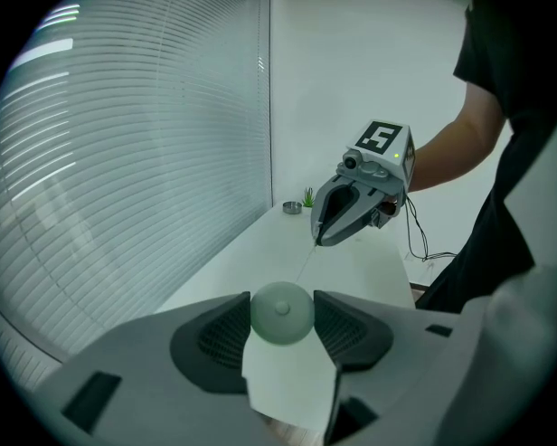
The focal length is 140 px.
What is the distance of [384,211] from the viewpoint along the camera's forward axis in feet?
0.571

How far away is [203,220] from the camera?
42.7cm

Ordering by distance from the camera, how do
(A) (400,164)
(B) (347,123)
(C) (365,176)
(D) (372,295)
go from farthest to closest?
(B) (347,123) → (D) (372,295) → (C) (365,176) → (A) (400,164)

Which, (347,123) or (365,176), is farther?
(347,123)

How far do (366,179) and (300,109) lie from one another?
60.9cm

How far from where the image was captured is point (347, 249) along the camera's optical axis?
0.436 metres

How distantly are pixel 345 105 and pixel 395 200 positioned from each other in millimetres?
620

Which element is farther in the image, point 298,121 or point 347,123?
point 298,121

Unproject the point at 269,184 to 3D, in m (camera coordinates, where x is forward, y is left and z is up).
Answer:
(0.749, 0.053, 0.219)

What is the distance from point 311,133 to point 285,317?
71.3 cm

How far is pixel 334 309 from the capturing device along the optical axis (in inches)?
2.71

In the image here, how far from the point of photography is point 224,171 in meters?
0.463

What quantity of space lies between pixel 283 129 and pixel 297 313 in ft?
2.447

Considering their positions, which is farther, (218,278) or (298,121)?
(298,121)

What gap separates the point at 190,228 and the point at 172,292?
0.212 metres

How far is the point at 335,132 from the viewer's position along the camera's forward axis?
53.5 cm

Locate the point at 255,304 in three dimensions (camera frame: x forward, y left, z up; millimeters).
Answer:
(95, 18, -63)

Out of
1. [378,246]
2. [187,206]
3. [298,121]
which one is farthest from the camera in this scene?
[298,121]

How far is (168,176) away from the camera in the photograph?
28.9cm

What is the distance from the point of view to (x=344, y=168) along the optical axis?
0.184 m

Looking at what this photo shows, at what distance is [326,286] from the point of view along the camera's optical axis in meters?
0.323

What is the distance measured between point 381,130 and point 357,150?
4.5cm

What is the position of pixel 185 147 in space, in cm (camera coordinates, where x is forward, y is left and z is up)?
(30.8, 25.6, 20.8)
